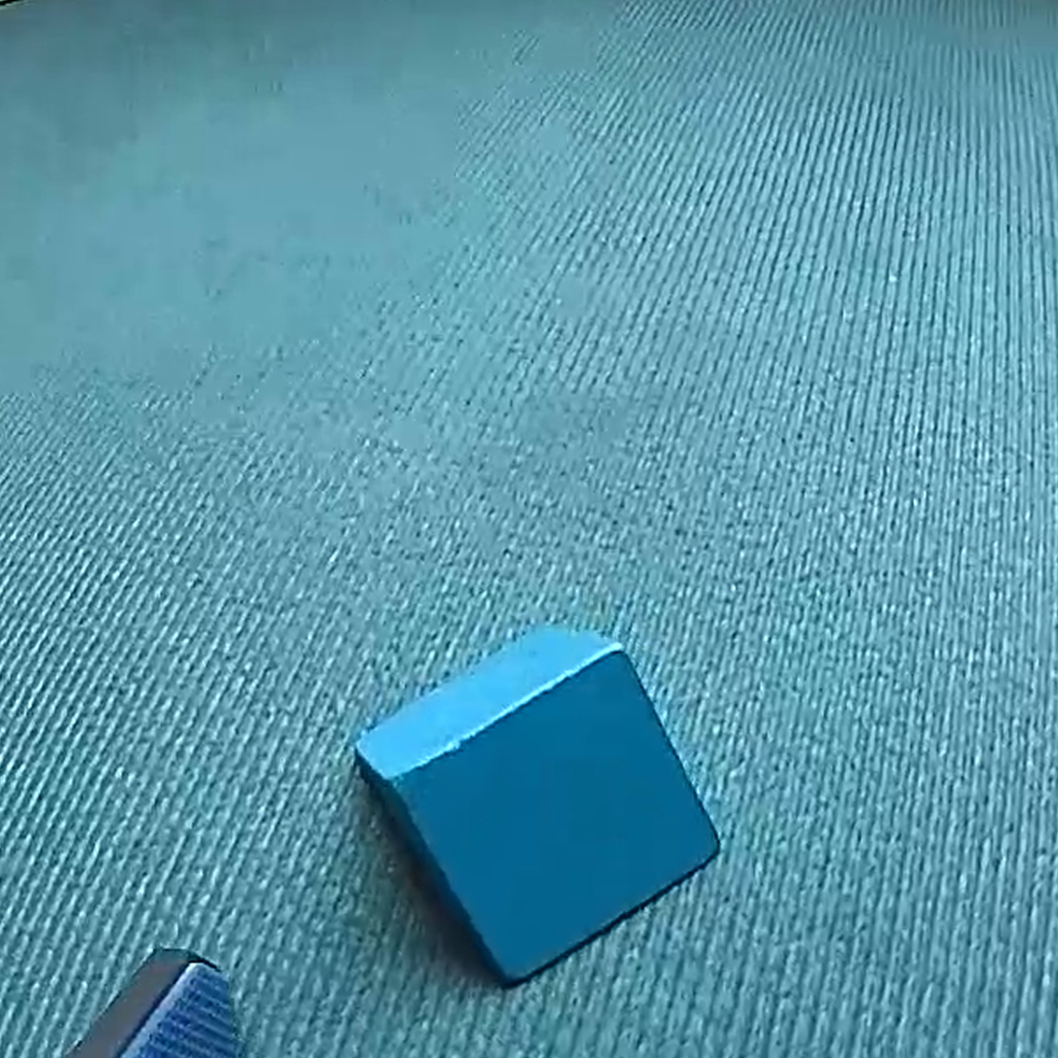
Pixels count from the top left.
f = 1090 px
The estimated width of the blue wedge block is 3.0 centimeters.
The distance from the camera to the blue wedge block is 11.4 centimeters.
